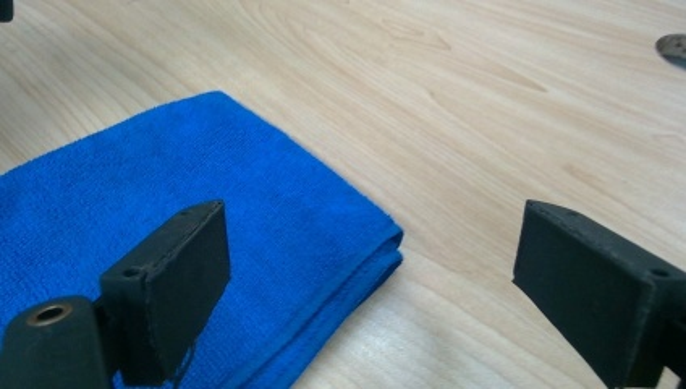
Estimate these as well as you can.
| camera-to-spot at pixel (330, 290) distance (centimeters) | 14 |
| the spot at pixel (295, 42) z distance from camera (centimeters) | 26 |
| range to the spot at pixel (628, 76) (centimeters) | 23 |
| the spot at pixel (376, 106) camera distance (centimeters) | 22 |
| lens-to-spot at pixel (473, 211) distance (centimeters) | 18 |
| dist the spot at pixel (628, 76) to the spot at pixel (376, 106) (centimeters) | 17 |
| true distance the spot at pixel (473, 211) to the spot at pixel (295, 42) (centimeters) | 18 |
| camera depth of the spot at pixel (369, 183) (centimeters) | 19 |
